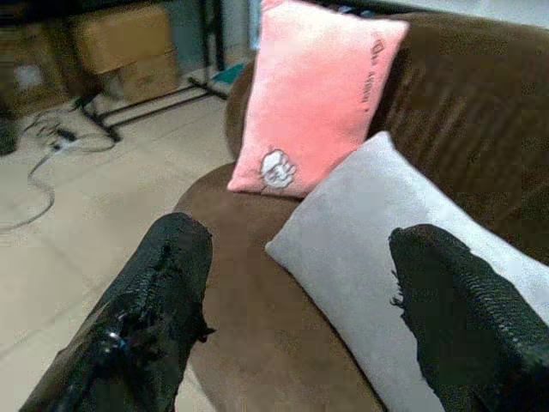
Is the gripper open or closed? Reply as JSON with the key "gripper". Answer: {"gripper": "open"}
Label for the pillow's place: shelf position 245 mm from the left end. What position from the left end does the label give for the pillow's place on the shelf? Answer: The label gives a position of 245 mm from the left end.
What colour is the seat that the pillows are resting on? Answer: The seat is brown.
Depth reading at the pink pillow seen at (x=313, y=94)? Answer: About 63.7 cm.
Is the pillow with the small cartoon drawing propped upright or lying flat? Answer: It is propped upright.
